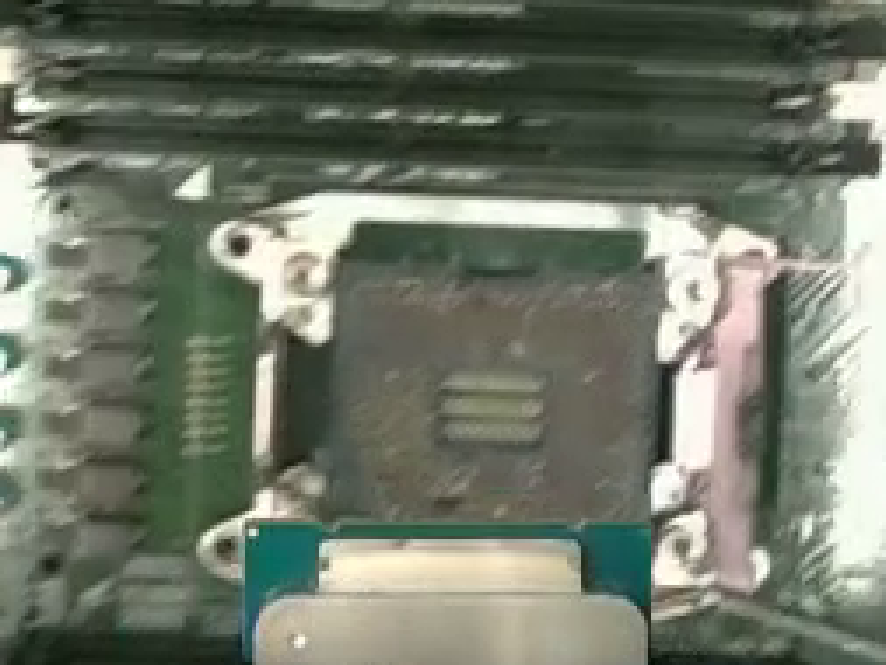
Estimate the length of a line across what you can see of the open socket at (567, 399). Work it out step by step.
Physical size ≈ 9.1 cm
Edge pixels: (255, 379), (755, 411)
Size in the image = sqrt((755 - 255)^2 + (411 - 379)^2) = 501 px
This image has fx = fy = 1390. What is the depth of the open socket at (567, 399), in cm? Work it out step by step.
Distance from the camera = focal length * physical size / size in the image = 1390 * 9.1 / 501 = 25.2 cm
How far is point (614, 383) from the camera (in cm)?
25.2
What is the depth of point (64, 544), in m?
0.25
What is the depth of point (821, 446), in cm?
25.6
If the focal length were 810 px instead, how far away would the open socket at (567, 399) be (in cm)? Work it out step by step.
Distance from the camera = focal length * physical size / size in the image = 810 * 9.1 / 501 = 14.7 cm
